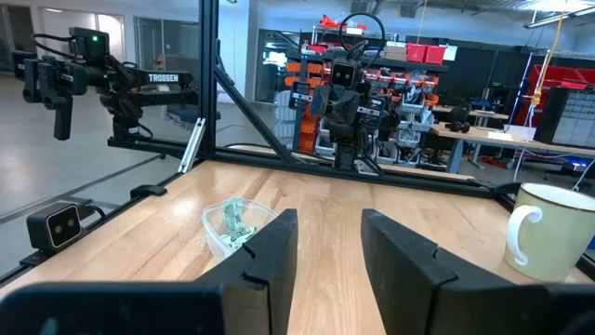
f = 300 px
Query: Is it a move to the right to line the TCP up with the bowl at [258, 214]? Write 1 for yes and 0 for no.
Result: 0
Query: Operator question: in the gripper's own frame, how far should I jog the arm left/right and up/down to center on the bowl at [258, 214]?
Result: left by 7.9cm, down by 18.9cm
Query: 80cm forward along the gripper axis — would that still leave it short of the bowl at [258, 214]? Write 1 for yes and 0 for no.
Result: 0
